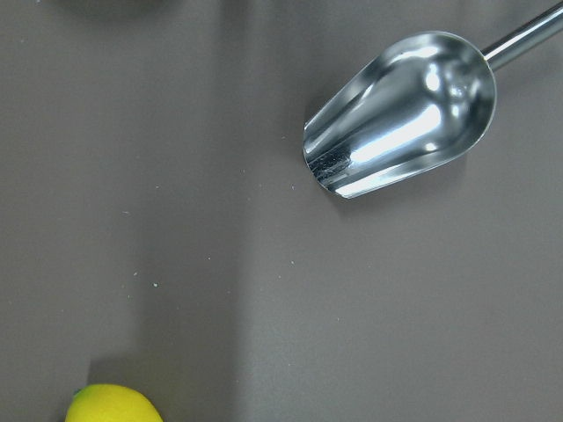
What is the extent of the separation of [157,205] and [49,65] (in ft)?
0.497

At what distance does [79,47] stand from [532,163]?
0.393 metres

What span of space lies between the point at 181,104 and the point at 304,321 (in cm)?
21.1

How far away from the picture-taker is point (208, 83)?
0.343 meters

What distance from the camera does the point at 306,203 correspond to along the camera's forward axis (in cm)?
34.2

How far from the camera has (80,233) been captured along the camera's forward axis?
0.346 m

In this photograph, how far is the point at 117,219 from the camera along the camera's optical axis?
34.6 cm

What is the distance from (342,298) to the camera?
1.121 feet

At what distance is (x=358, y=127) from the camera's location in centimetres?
31.9

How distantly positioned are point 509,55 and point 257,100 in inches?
7.61

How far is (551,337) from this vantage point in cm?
33.8

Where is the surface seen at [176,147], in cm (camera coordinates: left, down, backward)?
(9.0, -5.3, -34.4)

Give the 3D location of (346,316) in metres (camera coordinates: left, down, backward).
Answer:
(-0.053, 0.090, -0.342)

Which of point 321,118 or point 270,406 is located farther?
point 270,406

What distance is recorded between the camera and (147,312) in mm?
346

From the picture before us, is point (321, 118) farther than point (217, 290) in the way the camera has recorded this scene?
No

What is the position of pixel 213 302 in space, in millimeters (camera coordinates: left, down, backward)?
(59, 79, -345)

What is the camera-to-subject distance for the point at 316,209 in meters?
0.342

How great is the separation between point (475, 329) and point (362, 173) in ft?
0.533

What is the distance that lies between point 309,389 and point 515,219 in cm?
22.3
